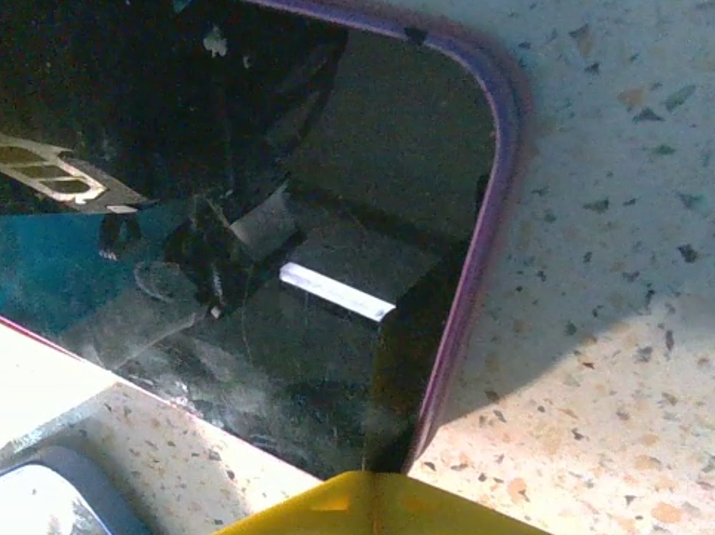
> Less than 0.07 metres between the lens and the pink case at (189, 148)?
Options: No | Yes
No
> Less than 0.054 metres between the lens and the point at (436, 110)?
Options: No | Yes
No
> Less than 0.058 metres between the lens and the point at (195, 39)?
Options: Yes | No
No
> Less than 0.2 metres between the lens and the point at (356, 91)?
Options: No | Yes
Yes
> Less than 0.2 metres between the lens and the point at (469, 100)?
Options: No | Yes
Yes
